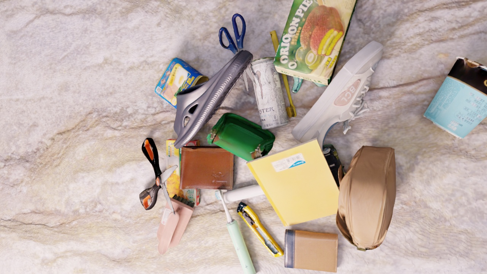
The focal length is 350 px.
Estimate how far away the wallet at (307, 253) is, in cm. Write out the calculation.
Opposite edges: (284, 251), (337, 251)
Actual span ≈ 11.6 cm
Span in pixels = 337 - 284 = 53 px
Depth = focal length * actual span / span in pixels = 350 * 11.6 / 53 = 76.6 cm
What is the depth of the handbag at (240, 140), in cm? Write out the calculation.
Opposite edges: (214, 125), (270, 150)
Actual span ≈ 12.9 cm
Span in pixels = sqrt((270 - 214)^2 + (150 - 125)^2) = 61 px
Depth = focal length * actual span / span in pixels = 350 * 12.9 / 61 = 74.0 cm
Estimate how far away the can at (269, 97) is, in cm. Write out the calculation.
Opposite edges: (260, 58), (276, 127)
Actual span ≈ 15.0 cm
Span in pixels = sqrt((276 - 260)^2 + (127 - 58)^2) = 71 px
Depth = focal length * actual span / span in pixels = 350 * 15.0 / 71 = 73.9 cm
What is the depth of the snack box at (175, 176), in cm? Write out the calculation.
Opposite edges: (194, 140), (195, 206)
Actual span ≈ 15.6 cm
Span in pixels = sqrt((195 - 194)^2 + (206 - 140)^2) = 66 px
Depth = focal length * actual span / span in pixels = 350 * 15.6 / 66 = 82.7 cm
